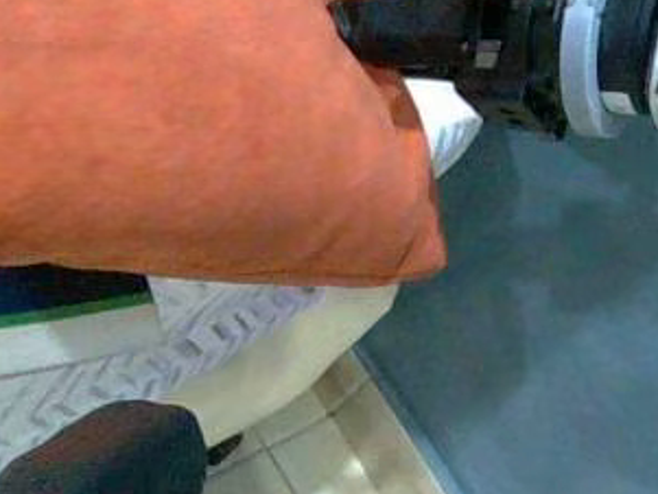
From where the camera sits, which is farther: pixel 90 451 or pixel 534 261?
pixel 534 261

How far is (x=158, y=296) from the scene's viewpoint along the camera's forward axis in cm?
36.7

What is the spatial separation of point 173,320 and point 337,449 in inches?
19.94

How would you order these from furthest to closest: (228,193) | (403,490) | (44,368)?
(403,490) > (44,368) > (228,193)

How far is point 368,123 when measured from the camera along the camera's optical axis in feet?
1.06

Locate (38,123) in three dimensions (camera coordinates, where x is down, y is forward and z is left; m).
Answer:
(-0.031, 0.246, 0.075)

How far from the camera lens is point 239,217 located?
0.955ft

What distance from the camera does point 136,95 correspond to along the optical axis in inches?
10.28

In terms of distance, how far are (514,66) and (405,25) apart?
2.02 inches

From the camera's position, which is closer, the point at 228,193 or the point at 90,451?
the point at 90,451

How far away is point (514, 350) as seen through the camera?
0.71 m

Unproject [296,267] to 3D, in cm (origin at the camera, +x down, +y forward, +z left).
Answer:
(0.8, 33.2, 1.1)

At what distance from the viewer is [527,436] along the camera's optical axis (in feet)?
2.37

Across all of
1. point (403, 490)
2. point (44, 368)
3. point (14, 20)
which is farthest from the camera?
point (403, 490)

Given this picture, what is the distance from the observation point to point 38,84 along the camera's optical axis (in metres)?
0.25

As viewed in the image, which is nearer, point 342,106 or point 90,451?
point 90,451

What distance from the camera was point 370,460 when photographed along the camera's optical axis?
2.786 feet

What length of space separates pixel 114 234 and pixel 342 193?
0.269ft

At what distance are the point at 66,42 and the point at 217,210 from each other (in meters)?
0.06

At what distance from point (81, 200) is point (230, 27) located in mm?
70

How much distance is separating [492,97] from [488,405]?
46.6cm

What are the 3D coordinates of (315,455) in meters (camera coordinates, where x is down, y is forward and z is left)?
(0.200, 0.843, 0.012)

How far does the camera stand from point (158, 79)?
26.5cm
